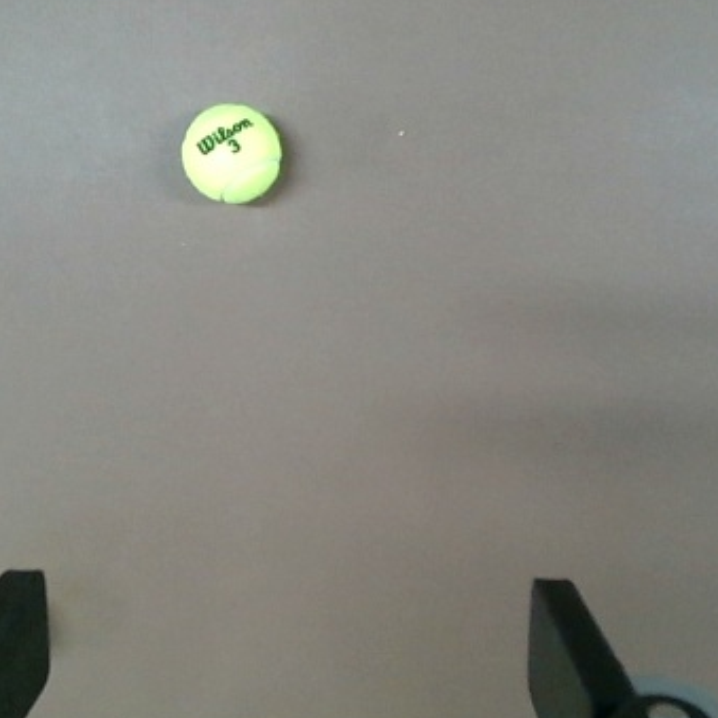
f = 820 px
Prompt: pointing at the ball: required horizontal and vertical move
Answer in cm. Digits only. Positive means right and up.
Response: (-6.2, +13.5)

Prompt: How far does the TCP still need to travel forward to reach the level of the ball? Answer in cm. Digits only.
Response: 39.5

